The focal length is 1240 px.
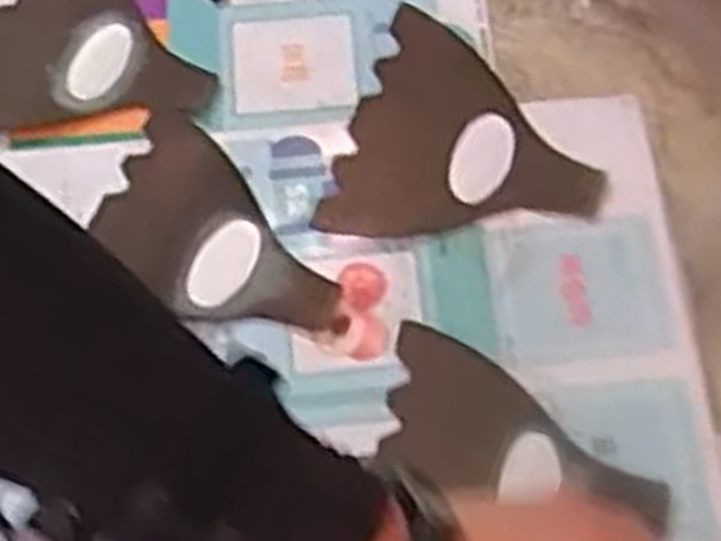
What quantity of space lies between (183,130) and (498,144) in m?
0.164

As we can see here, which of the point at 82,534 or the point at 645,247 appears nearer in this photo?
the point at 82,534

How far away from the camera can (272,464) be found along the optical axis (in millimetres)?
396

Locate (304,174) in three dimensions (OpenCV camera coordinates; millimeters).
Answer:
(-29, -50, 638)

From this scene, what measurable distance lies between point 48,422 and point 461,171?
30.8 centimetres

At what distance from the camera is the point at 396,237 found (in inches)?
24.47

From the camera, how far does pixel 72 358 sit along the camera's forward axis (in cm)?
37.1

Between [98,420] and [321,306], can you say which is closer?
[98,420]

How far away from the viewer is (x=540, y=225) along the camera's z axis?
0.627 metres

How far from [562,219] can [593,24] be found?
11.8 cm

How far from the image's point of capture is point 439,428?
586mm

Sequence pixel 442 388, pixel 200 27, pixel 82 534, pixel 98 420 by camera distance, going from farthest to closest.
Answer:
pixel 200 27, pixel 442 388, pixel 82 534, pixel 98 420

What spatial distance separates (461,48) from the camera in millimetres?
659

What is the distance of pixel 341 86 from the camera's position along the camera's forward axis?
661 mm

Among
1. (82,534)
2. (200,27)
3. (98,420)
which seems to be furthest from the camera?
(200,27)

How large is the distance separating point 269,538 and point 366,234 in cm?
26.5

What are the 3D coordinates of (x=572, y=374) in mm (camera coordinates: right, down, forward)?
(101, 49, 593)

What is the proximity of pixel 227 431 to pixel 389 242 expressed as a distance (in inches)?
9.63

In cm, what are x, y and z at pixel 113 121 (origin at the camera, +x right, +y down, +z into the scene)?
(-13.0, -7.9, 64.9)

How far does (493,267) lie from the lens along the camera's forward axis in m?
0.622

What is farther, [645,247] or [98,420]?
[645,247]

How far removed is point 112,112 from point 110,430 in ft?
1.018

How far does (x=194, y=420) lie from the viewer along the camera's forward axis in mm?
387
